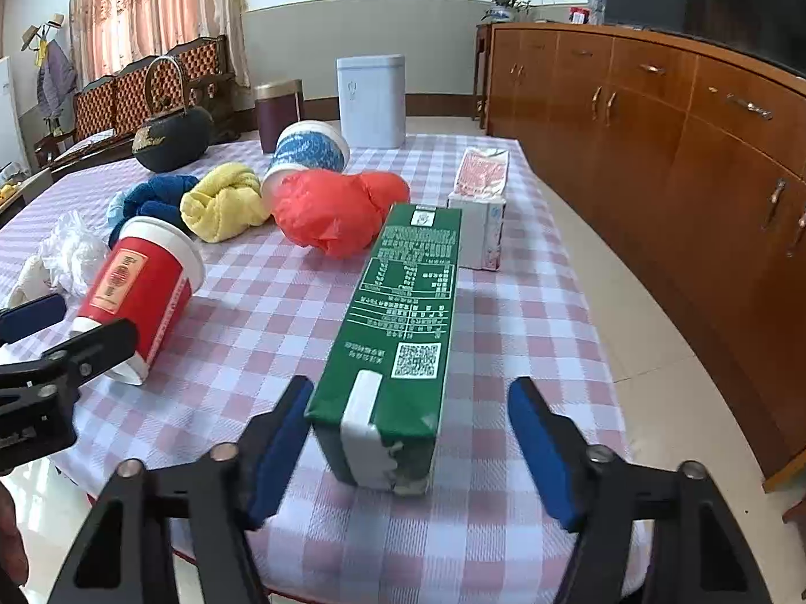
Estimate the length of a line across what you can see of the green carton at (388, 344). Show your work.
True size ≈ 3.6 cm
Edge pixels: (337, 335), (448, 355)
Size in pixels = sqrt((448 - 337)^2 + (355 - 335)^2) = 113 px
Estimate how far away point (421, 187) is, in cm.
33.3
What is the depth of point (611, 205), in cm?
104.4
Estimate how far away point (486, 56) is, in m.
1.89
